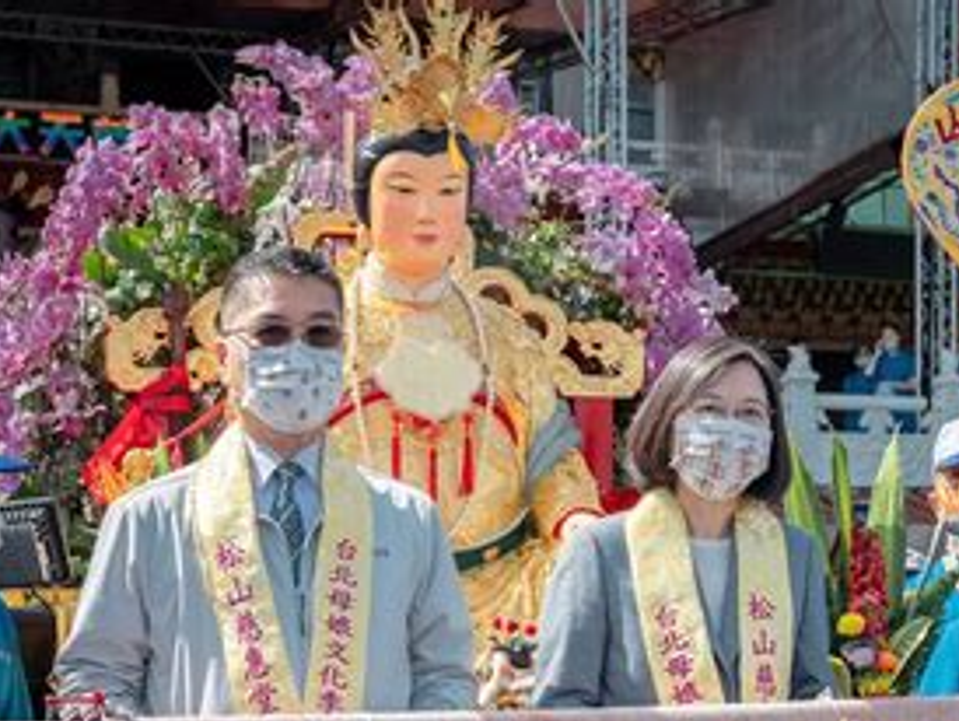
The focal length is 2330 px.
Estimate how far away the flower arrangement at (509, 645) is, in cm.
545.3
